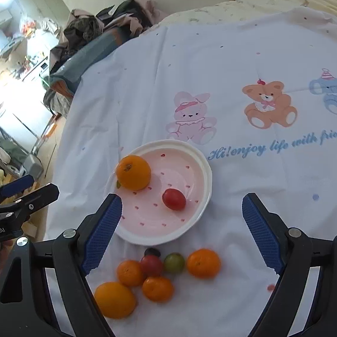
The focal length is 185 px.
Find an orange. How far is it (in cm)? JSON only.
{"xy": [132, 172], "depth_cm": 30.3}
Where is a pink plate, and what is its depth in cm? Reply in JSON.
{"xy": [204, 169], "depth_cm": 29.5}
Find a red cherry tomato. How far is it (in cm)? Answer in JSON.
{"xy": [173, 199], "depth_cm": 27.2}
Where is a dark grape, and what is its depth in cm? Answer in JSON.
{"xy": [152, 251], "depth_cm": 24.1}
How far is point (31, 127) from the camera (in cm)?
187.5
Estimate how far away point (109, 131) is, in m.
0.452
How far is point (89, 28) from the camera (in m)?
0.657
